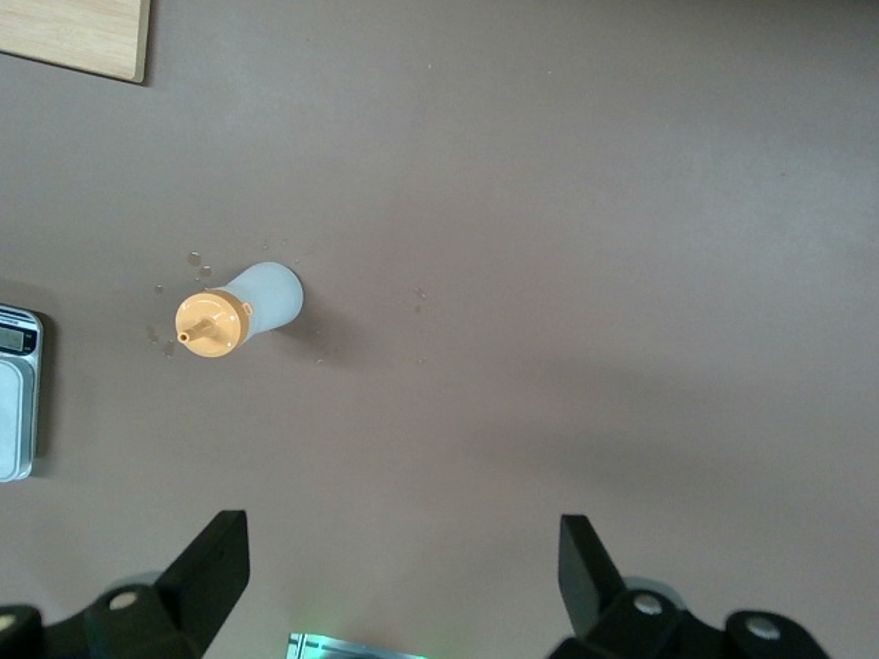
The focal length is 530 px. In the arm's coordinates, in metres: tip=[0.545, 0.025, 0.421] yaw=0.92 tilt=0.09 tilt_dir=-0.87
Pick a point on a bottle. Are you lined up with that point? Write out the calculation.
Bottle: pixel (261, 301)
Going straight down, the gripper lands at: (436, 307)
Error right in the image ≈ -0.152 m
Error up in the image ≈ 0.025 m
Image right, in the arm's axes = (cos(yaw), sin(yaw)) = (cos(0.92), sin(0.92)) = (0.606, 0.796)
Image up, in the arm's axes = (-sin(yaw), cos(yaw)) = (-0.796, 0.606)
Move = error right × image right + error up × image up = -0.152 × (0.606, 0.796) + 0.025 × (-0.796, 0.606) = (-0.112, -0.106) m
Goal = tip + move = (0.545, 0.025) + (-0.112, -0.106) = (0.433, -0.081) m
Length of the move = √((-0.112)² + (-0.106)²) = 0.154 m
Lined up (within 0.02 m)? 0.154 ≥ 0.02, so no
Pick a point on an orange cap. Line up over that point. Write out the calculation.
Orange cap: pixel (212, 316)
Going straight down, the gripper lands at: (436, 307)
Error right in the image ≈ -0.173 m
Error up in the image ≈ 0.021 m
Image right, in the arm's axes = (cos(yaw), sin(yaw)) = (cos(0.92), sin(0.92)) = (0.606, 0.796)
Image up, in the arm's axes = (-sin(yaw), cos(yaw)) = (-0.796, 0.606)
Move = error right × image right + error up × image up = -0.173 × (0.606, 0.796) + 0.021 × (-0.796, 0.606) = (-0.122, -0.125) m
Goal = tip + move = (0.545, 0.025) + (-0.122, -0.125) = (0.423, -0.100) m
Length of the move = √((-0.122)² + (-0.125)²) = 0.175 m
Lined up already (within 0.02 m)? 0.175 ≥ 0.02, so no
